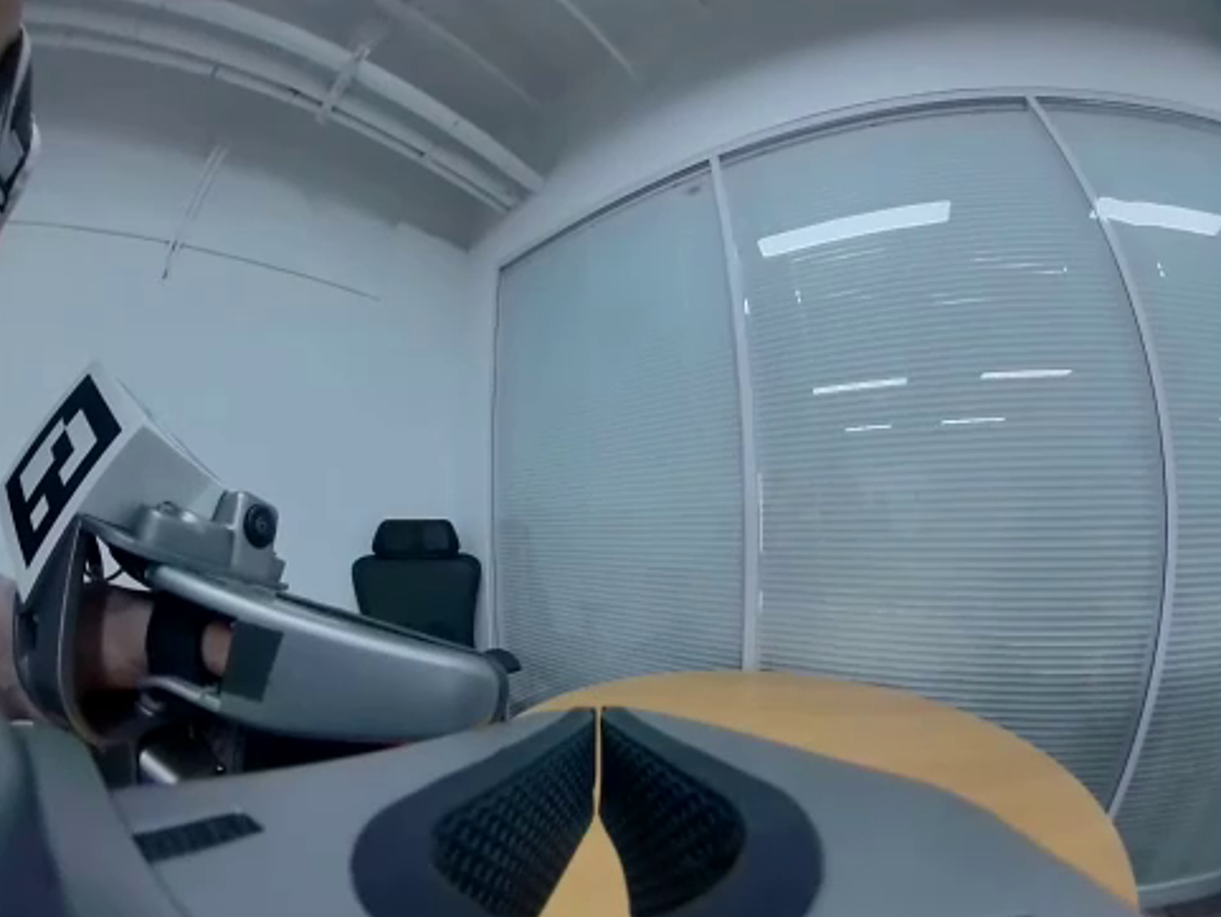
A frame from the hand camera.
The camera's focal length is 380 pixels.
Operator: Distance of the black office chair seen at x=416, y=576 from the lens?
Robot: 1.465 metres
